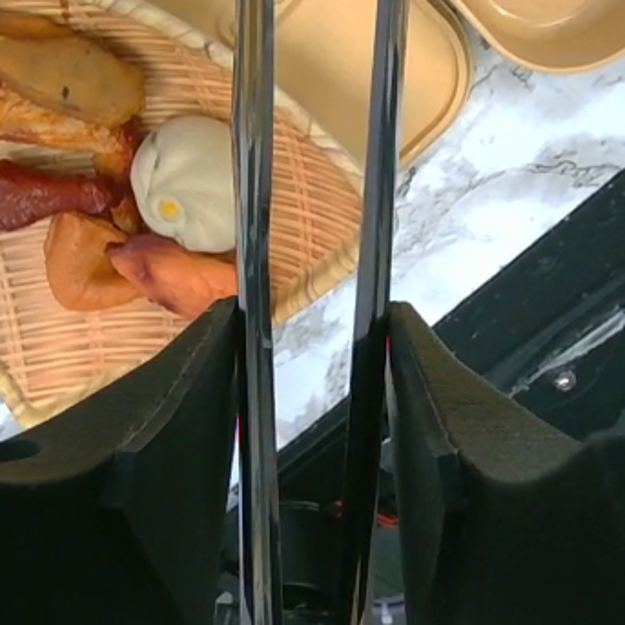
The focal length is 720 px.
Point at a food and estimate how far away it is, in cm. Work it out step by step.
Location: (181, 172)
Endpoints: (180, 117), (184, 247)
Span in pixels = √((184 - 180)² + (247 - 117)²) = 130 px
True span ≈ 5.3 cm
Depth = focal length · true span / span in pixels = 720 · 5.3 / 130 = 29.4 cm
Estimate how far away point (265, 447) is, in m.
0.144
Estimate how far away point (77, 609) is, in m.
0.062
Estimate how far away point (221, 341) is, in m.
0.120
